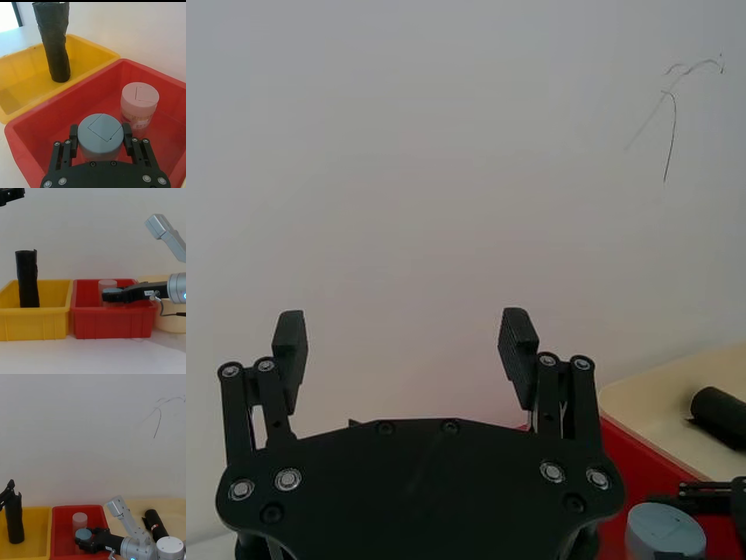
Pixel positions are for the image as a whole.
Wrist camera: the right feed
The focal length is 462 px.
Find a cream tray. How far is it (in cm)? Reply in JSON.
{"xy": [646, 402], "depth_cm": 59.5}
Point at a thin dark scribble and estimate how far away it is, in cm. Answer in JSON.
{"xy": [674, 117], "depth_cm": 55.0}
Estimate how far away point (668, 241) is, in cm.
60.9
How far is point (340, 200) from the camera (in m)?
0.419
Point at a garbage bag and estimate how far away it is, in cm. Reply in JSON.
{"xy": [735, 418], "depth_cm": 57.4}
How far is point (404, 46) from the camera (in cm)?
40.2
